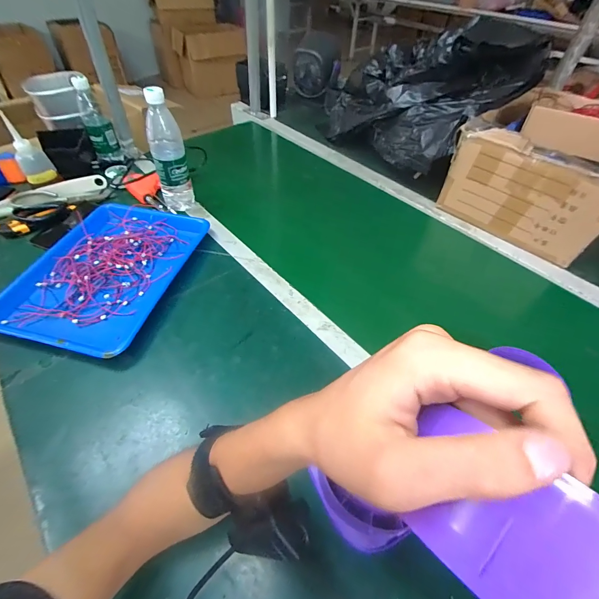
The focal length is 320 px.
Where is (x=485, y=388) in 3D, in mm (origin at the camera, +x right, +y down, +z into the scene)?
(69, 33, 118)

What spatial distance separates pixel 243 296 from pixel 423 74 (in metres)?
0.637

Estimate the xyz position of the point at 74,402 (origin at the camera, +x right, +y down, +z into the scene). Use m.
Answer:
(-0.303, 0.140, 0.420)

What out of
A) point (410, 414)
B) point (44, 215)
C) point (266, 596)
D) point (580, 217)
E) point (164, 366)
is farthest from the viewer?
point (44, 215)

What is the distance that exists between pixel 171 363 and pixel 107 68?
0.741 metres

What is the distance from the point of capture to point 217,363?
1.515 feet

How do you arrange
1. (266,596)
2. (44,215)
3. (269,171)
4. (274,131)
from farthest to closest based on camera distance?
(269,171), (274,131), (44,215), (266,596)

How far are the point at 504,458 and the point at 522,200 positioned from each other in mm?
676

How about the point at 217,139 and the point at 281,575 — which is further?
the point at 217,139

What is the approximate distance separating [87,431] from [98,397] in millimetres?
44

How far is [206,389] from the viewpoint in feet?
1.430

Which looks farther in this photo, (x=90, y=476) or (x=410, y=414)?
(x=90, y=476)

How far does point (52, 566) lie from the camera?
22.0cm

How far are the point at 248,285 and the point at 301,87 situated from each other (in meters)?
0.958

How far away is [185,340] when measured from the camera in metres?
0.486

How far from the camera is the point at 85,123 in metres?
0.751

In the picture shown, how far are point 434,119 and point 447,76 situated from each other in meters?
0.105

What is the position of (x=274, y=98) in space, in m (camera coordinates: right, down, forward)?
(-0.081, -0.645, 1.023)

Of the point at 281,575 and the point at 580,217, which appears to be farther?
the point at 580,217

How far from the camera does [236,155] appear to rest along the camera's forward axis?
2.872 feet

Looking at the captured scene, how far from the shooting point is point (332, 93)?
41.32 inches

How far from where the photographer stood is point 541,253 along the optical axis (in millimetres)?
639

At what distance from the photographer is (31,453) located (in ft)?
1.239
